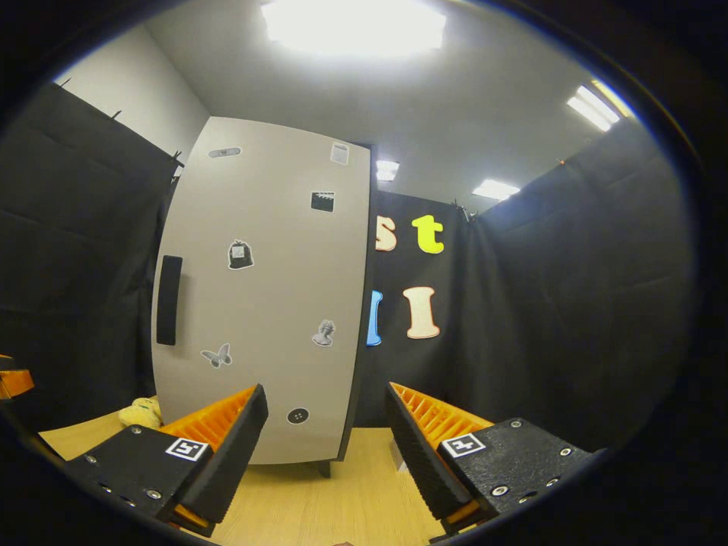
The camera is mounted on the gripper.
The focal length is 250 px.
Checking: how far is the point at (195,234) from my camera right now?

Close to 30.7 centimetres.

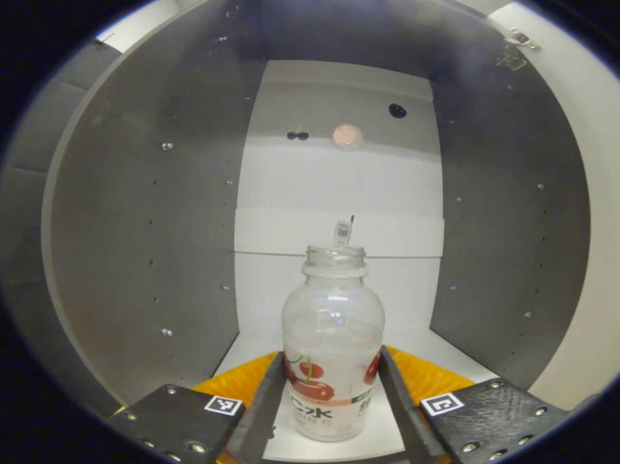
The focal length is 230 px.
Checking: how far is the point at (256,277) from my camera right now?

Close to 34.5 centimetres.

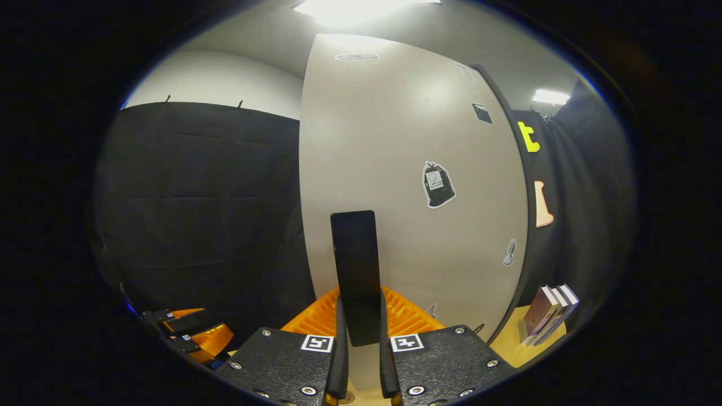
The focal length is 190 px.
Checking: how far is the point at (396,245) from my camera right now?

Close to 16.8 centimetres.

